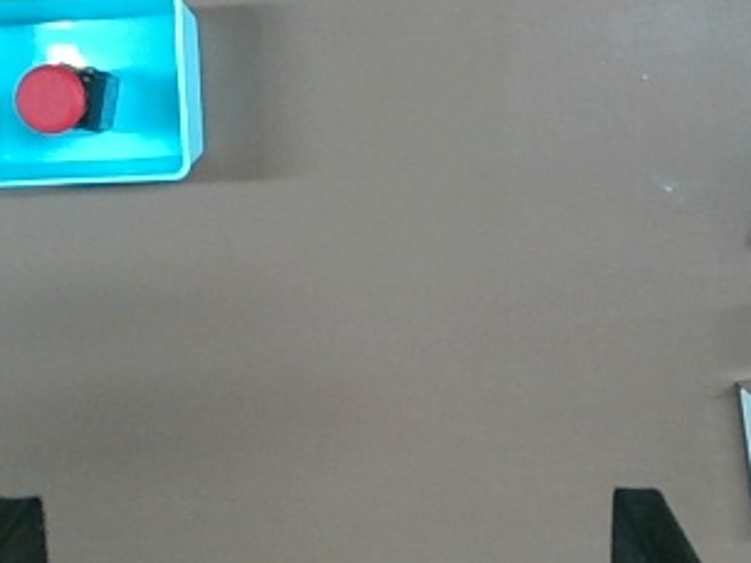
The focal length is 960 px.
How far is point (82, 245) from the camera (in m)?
0.61
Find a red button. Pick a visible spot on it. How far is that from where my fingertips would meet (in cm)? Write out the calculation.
Where the fingertips would meet: pixel (335, 515), depth ≈ 16.4 cm
Red button: pixel (50, 95), depth ≈ 52.4 cm
Forward = object depth - fingertip depth = 52.4 - 16.4 = 36.0 cm
Right of the fingertips ≈ -17.9 cm
Down from the fingertips ≈ -9.5 cm
Total distance = √(forward² + right² + down²) = √(36.0² + (-17.9)² + (-9.5)²) = 41.3 cm
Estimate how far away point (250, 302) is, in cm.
61.1
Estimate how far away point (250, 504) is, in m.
0.62
